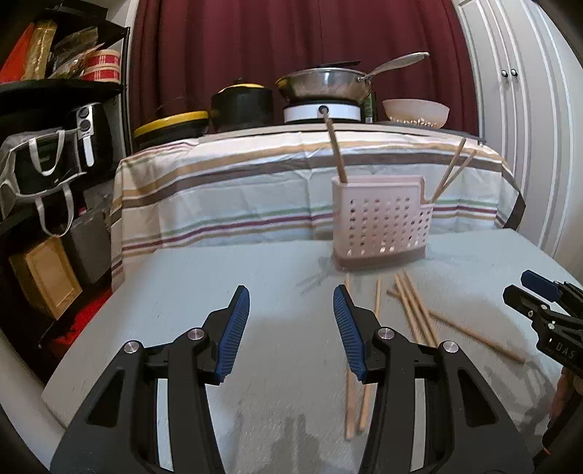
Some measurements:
> Which is farther out, the surface at [374, 88] or the surface at [312, 73]? Reply in plain English.
The surface at [374, 88] sits farther back.
> Which is farther out, the surface at [443, 243] or the surface at [370, 147]? Reply in plain English.
The surface at [370, 147] sits farther back.
> Which is farther out, the surface at [183, 135] or the surface at [441, 131]? Reply in plain English.
The surface at [183, 135] sits farther back.
